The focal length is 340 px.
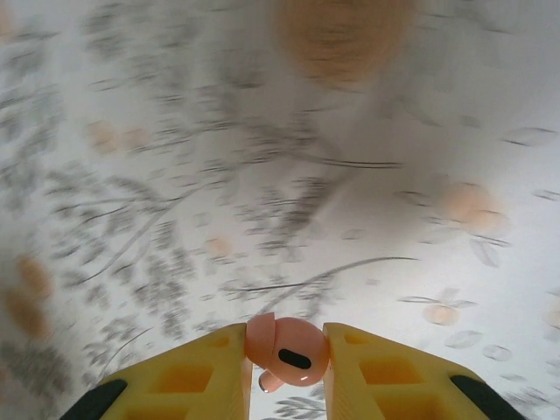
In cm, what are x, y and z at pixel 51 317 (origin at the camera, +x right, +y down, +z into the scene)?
(-14.8, 6.9, 21.5)

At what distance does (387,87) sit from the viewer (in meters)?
0.10

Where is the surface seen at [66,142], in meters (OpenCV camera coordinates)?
(-0.097, -0.031, 0.153)

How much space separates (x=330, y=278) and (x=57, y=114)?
0.449 ft

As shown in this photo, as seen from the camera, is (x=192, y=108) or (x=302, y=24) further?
(x=192, y=108)

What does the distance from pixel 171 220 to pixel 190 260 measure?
0.02 m

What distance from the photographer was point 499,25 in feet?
0.28

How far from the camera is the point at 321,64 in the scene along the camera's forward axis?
0.337 ft

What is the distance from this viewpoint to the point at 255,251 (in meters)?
0.14

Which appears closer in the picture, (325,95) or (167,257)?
(325,95)

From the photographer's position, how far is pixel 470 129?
9.5 centimetres

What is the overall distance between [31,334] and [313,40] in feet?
0.86

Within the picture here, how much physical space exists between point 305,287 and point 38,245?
0.515 feet

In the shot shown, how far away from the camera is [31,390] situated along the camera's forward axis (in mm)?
270

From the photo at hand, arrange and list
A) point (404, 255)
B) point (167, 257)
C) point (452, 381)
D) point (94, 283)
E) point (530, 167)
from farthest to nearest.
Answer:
1. point (94, 283)
2. point (167, 257)
3. point (404, 255)
4. point (530, 167)
5. point (452, 381)

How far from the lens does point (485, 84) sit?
0.09m

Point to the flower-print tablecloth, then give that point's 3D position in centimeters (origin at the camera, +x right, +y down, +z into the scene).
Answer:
(367,175), at (2.8, -1.1, 11.0)

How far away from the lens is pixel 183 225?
146 mm
